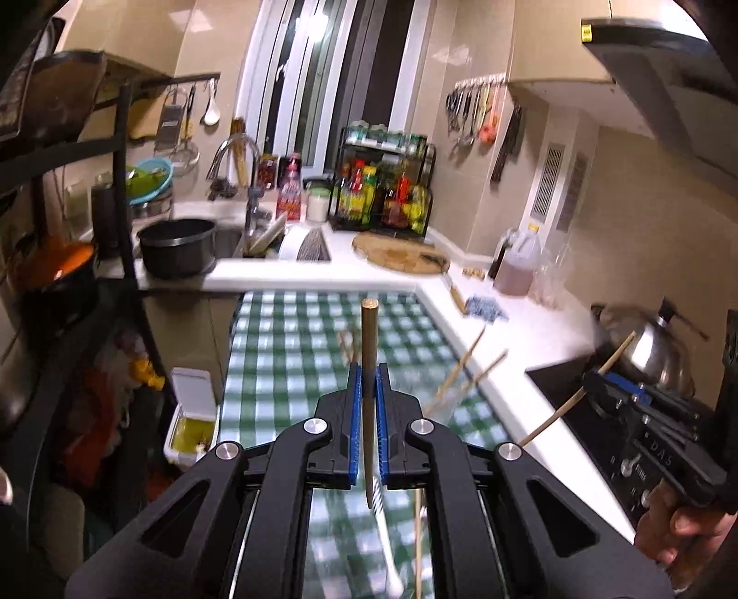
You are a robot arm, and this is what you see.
Find the depth of the point at (163, 136). -> 81.1 cm
I'd like to know the distance between the point at (565, 155) and the point at (163, 136). -> 155.2 cm
Is the point at (565, 155) less than 30 cm away from where the picture was taken? -> no
At what distance from the camera does the point at (440, 117) appear? -> 104.0 cm
